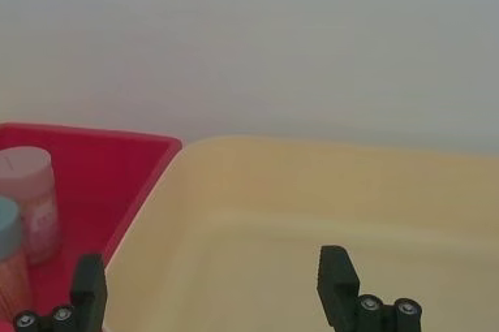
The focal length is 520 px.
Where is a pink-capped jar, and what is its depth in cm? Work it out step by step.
Location: (18, 175)
Opposite edges: (13, 147), (33, 264)
Span in the image = sqrt((33 - 13)^2 + (264 - 147)^2) = 119 px
Physical span ≈ 9.1 cm
Depth = focal length * physical span / span in the image = 520 * 9.1 / 119 = 39.8 cm
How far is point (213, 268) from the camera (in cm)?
40.0
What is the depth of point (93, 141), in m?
0.459
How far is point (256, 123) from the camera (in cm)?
54.1
